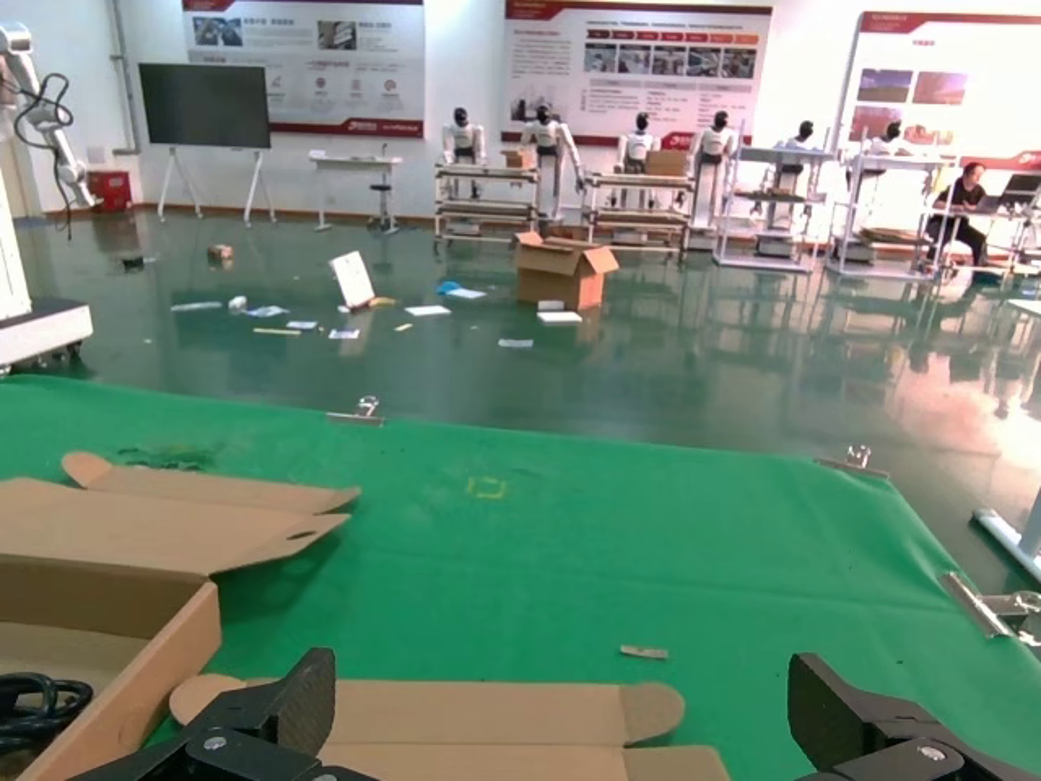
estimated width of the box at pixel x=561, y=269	0.39 m
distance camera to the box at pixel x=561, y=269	4.21 m
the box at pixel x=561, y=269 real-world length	0.61 m
